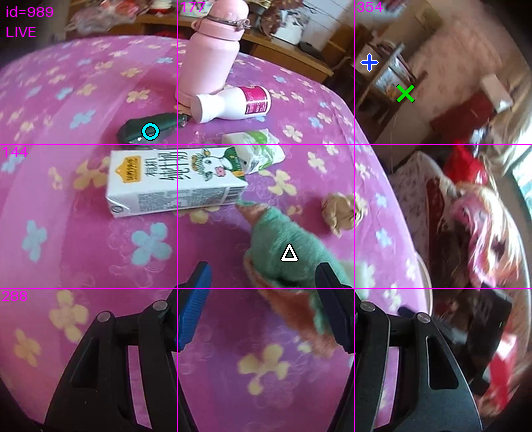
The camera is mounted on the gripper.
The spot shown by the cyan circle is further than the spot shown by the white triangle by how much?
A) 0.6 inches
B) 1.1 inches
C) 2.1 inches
B
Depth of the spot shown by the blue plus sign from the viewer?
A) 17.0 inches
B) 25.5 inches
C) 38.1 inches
C
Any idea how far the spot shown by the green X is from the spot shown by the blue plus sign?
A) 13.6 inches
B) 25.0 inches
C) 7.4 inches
A
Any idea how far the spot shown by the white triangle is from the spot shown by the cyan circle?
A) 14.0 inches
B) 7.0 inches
B
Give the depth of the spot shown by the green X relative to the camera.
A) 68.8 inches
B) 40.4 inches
B
